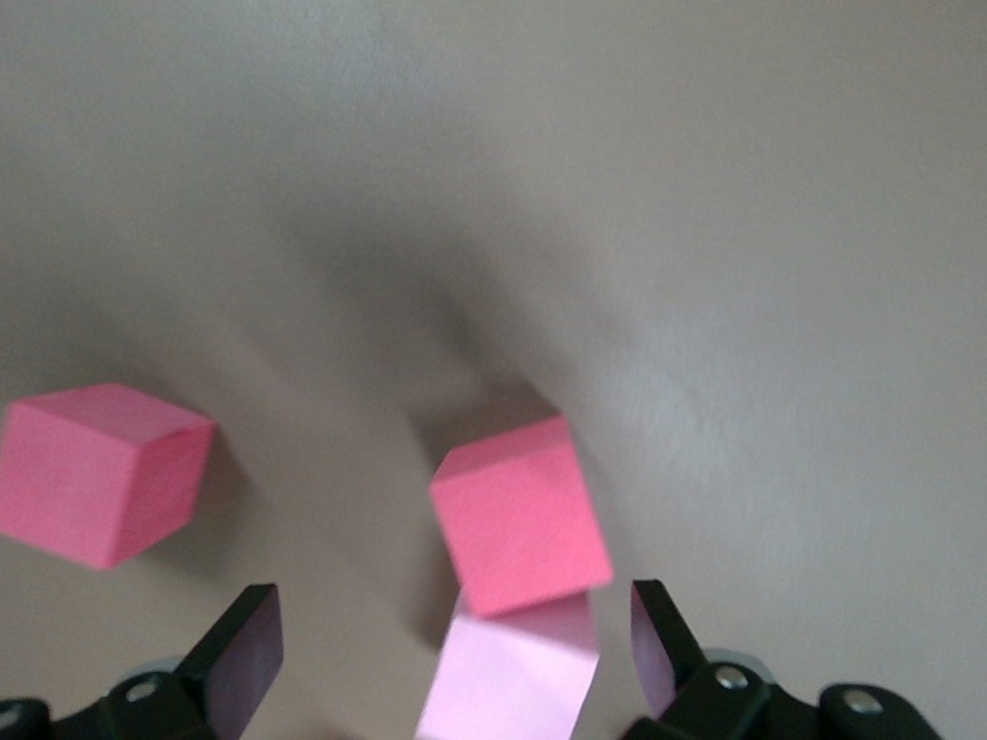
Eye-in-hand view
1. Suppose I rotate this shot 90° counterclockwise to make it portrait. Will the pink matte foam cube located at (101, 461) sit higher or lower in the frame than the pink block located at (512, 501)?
lower
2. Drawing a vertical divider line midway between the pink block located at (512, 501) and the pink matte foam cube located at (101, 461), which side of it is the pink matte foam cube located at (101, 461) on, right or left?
left
